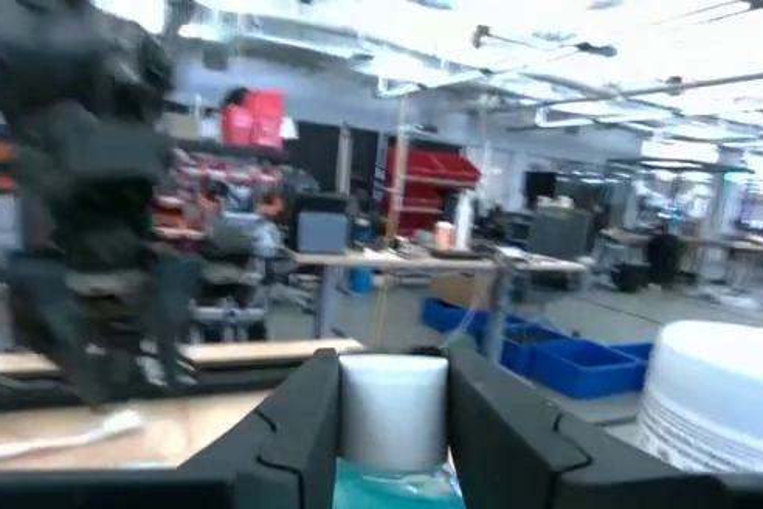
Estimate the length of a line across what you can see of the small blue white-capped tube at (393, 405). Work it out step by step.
True span ≈ 2.2 cm
Endpoints: (393, 354), (393, 470)
Apparent span = 470 − 354 = 116 px
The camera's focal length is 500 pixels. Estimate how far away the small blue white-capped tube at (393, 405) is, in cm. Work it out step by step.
Distance = focal length × true span ÷ apparent span = 500 × 2.2 ÷ 116 = 9.5 cm
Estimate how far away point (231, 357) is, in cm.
70.7
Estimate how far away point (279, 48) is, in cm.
484.5
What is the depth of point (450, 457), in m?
0.099
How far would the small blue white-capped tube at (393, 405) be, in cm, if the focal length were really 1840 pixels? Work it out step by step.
Distance = focal length × true span ÷ apparent span = 1840 × 2.2 ÷ 116 = 34.9 cm
